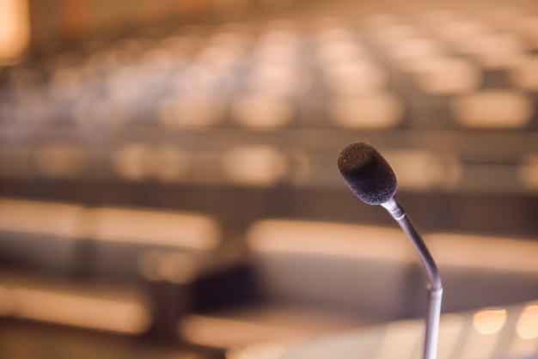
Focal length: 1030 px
How long is the black foam windscreen seen at (x=367, y=173), measured along its longest visible side? I need it in millimetres. Roughly is fine. -> 36 mm
Could you estimate how far the black foam windscreen seen at (x=367, y=173) is from the camera? I need it in millimetres. Roughly is fine. -> 544 mm
